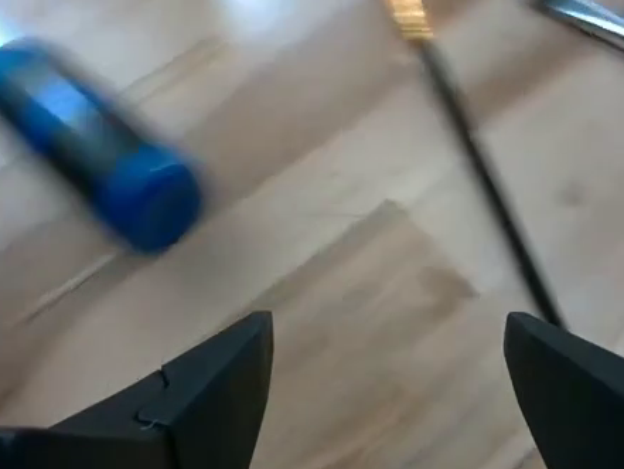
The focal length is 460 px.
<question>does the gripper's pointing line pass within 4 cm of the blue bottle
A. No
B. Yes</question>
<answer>A. No</answer>
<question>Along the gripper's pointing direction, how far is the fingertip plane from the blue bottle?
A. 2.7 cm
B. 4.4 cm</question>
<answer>B. 4.4 cm</answer>
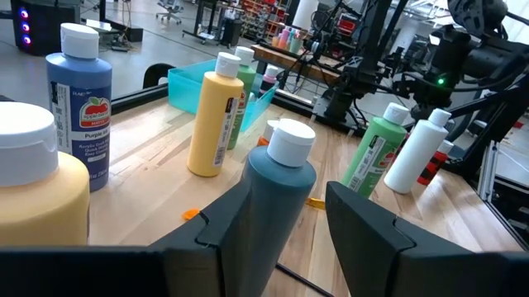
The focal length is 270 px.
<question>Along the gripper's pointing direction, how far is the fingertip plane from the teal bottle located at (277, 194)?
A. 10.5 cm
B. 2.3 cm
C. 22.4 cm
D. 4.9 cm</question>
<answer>D. 4.9 cm</answer>
